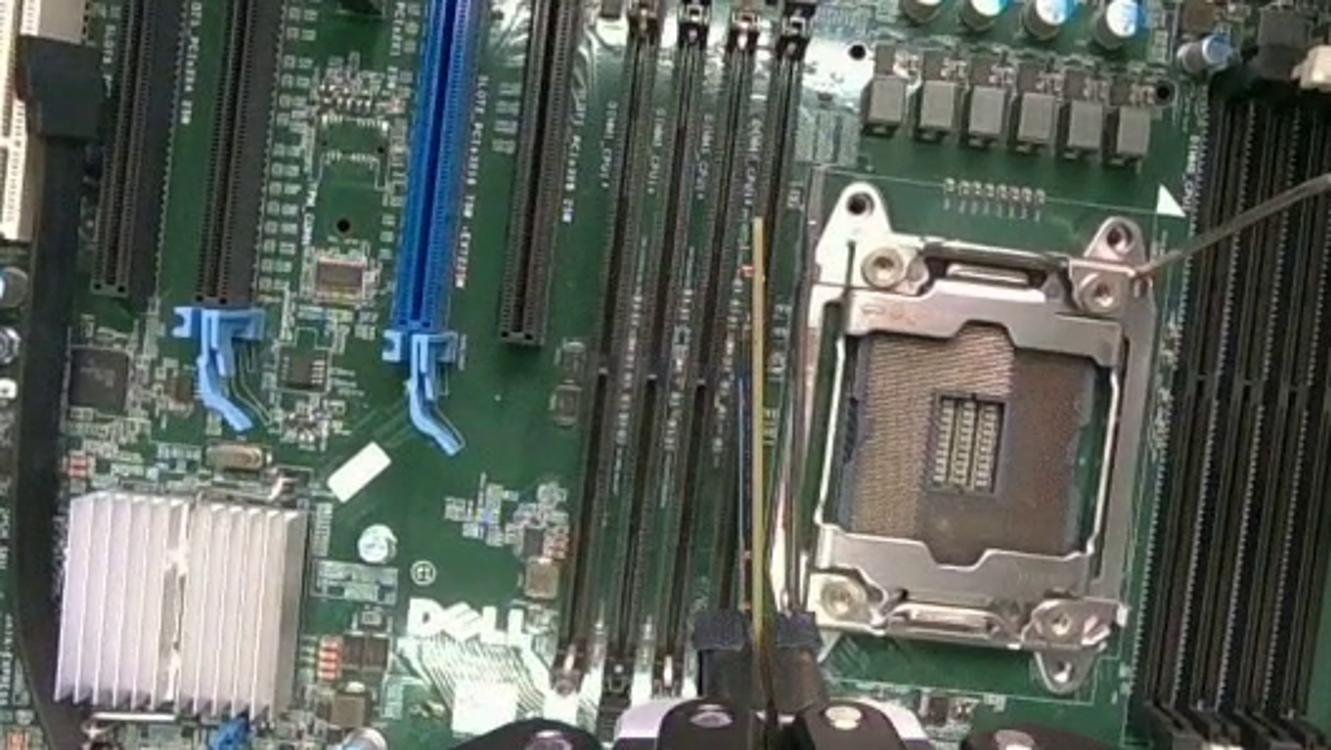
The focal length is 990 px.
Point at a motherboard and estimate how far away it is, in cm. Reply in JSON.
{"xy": [544, 200], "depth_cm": 19.9}
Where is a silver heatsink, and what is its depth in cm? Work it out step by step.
Pixel: (179, 602)
Edges: (65, 597), (298, 615)
Apparent size = √((298 − 65)² + (615 − 597)²) = 234 px
Actual size ≈ 4.5 cm
Depth = focal length × actual size ÷ apparent size = 990 × 4.5 ÷ 234 = 19.0 cm
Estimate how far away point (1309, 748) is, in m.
0.202
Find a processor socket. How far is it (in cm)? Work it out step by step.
Pixel: (974, 376)
Edges: (948, 639), (987, 246)
Apparent size = √((987 − 948)² + (639 − 246)²) = 395 px
Actual size ≈ 8.3 cm
Depth = focal length × actual size ÷ apparent size = 990 × 8.3 ÷ 395 = 20.8 cm
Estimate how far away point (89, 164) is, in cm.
20.0
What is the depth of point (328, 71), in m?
0.206
